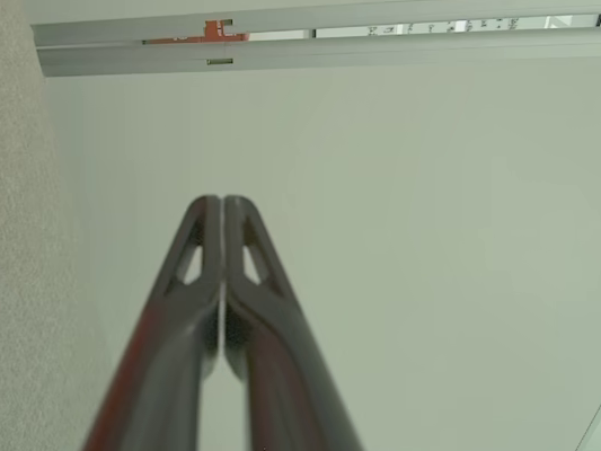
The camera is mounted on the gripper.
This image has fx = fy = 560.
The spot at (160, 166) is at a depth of 0.814 metres.
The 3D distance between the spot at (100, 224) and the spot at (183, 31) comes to 0.357 metres.
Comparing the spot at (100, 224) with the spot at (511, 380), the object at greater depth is the spot at (511, 380).
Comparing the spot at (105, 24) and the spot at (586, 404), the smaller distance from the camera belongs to the spot at (105, 24).
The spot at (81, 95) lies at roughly 0.730 metres from the camera.
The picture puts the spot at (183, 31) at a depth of 0.694 metres.
